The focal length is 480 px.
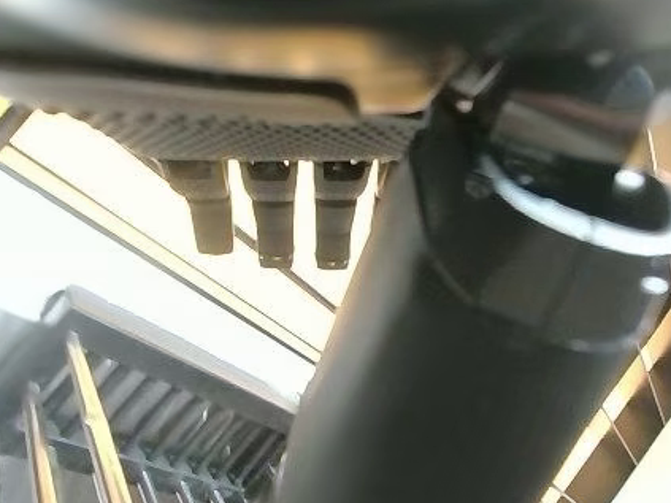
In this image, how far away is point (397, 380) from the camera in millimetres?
61

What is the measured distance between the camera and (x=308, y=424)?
7.5 cm

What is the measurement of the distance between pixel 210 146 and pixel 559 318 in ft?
0.176

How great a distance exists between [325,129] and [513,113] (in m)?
0.024

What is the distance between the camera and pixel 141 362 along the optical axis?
0.942 feet

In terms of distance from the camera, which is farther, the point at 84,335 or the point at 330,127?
the point at 84,335

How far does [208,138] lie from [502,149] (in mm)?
41

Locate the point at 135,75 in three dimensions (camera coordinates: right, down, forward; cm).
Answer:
(-2.1, -1.8, 5.3)

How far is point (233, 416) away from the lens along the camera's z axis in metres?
0.341

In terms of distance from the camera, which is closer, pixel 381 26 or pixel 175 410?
pixel 381 26

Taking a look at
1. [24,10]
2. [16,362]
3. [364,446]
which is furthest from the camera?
[16,362]

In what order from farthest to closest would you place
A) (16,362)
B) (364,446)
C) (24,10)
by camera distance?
(16,362), (364,446), (24,10)

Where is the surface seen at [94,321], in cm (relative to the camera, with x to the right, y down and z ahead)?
(-13.3, 3.9, 26.3)

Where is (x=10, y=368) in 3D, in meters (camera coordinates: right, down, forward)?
(-0.174, 0.063, 0.254)

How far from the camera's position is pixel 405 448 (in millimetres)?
64

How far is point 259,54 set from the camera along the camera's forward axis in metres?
0.050

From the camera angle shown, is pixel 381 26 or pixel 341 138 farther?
pixel 341 138

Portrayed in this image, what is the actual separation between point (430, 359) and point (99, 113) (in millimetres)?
52

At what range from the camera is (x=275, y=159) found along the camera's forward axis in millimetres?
78

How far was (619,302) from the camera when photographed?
5.4cm

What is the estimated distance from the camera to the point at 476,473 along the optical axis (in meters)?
0.063

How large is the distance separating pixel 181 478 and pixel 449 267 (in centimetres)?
33.7

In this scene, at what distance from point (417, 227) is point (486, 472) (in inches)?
1.37
